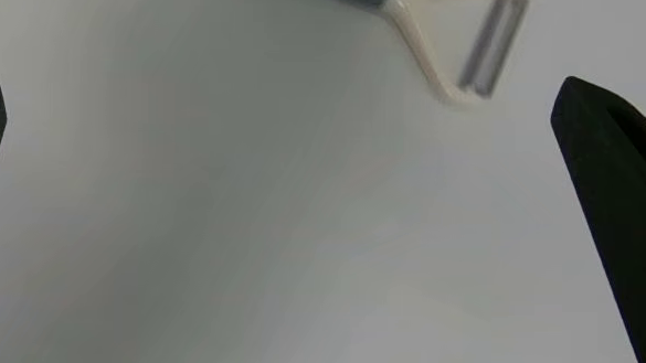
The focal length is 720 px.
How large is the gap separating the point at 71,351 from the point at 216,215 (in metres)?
0.096

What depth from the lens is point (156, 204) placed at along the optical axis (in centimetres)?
35.0

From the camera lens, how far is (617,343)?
1.283ft

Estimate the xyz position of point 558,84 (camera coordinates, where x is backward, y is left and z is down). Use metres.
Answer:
(-0.401, -0.123, -0.053)

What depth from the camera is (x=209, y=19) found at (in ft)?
1.198

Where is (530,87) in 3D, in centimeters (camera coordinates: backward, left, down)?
(-39.7, -10.8, -5.1)

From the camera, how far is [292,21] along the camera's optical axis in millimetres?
374

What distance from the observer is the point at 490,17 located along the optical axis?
1.302 feet

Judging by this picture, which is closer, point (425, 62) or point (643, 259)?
point (643, 259)

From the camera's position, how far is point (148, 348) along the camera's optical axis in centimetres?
34.3

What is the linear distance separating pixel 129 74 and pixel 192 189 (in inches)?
2.65

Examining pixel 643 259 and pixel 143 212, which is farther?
pixel 143 212

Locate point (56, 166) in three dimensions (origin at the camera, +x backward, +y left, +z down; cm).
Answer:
(-34.2, 13.3, -0.7)

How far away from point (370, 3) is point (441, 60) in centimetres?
4.8

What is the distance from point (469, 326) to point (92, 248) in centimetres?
19.1

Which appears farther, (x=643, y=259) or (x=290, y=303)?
(x=290, y=303)

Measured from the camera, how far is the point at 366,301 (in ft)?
1.204

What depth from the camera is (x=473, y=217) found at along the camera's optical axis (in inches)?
15.07

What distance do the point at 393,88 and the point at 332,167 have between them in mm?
53

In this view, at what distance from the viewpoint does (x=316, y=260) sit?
364 millimetres

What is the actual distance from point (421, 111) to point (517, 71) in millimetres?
58
